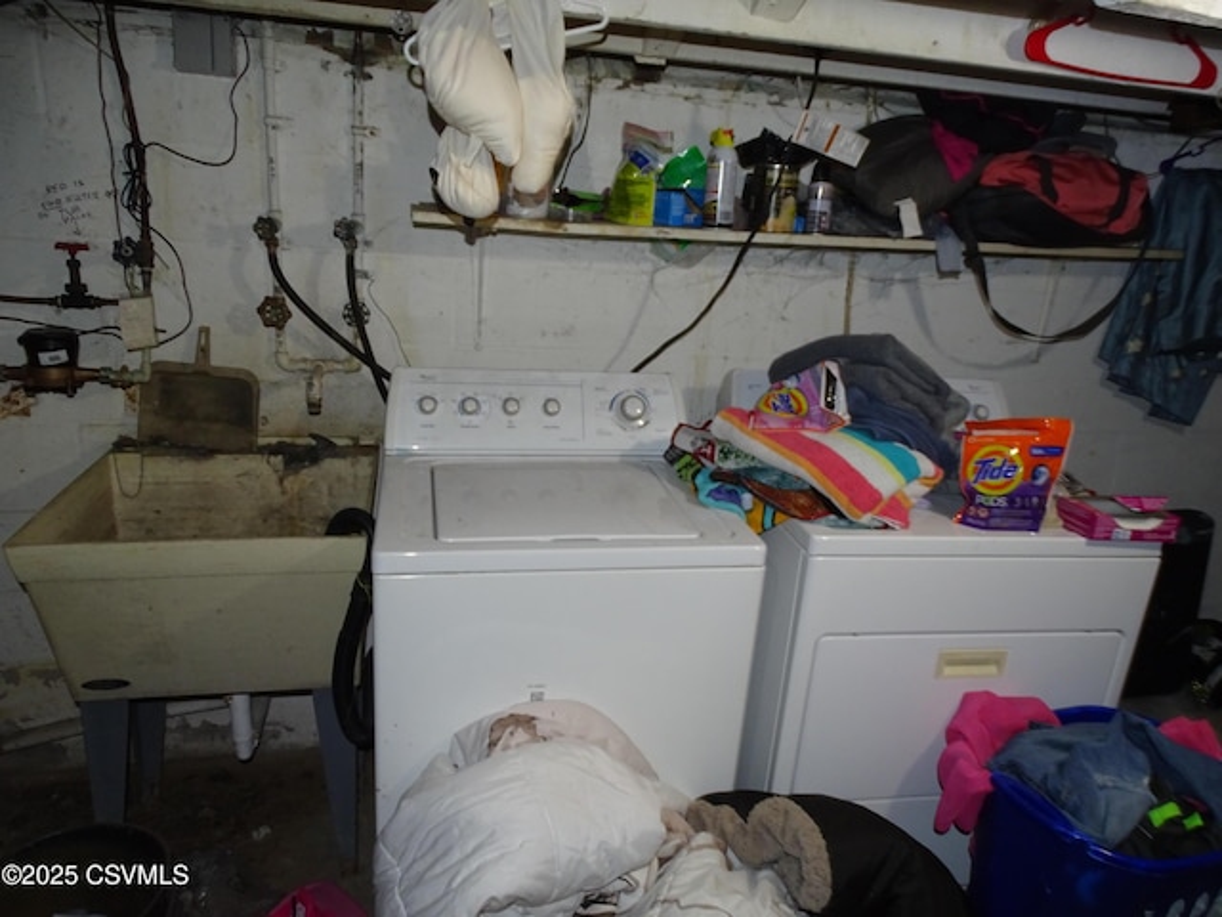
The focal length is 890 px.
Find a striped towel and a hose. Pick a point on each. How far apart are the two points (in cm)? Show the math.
Striped towel: pixel (839, 465), depth ≈ 161.5 cm
Hose: pixel (354, 640), depth ≈ 176.5 cm
Gap across the image ≈ 99.1 cm
Depth gap = 176.5 - 161.5 = 15.0 cm
Straight-line distance = √(gap across the image² + depth gap²) = √(99.1² + 15.0²) = 100.2 cm
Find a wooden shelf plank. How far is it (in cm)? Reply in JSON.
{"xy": [762, 239], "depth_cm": 211.9}
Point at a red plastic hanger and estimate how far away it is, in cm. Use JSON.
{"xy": [1179, 35], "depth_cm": 168.6}
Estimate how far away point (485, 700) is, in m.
1.542
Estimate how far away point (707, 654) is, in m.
1.595
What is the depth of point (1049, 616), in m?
1.709
